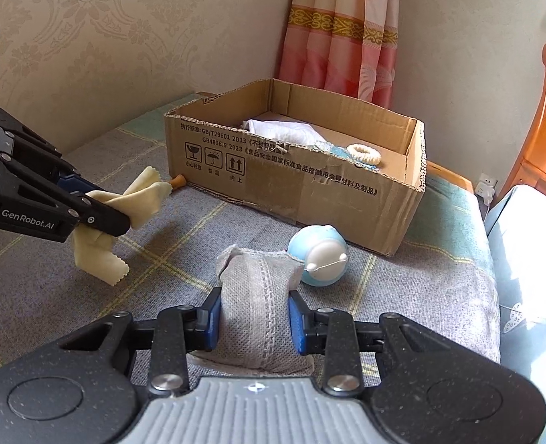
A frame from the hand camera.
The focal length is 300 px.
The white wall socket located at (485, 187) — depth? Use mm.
1051 millimeters.

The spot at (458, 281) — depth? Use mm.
246 millimeters.

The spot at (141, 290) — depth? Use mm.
206 millimeters.

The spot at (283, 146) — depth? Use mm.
240 millimeters.

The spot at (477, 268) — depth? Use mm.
264 millimeters.

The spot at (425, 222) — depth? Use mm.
318 millimeters.

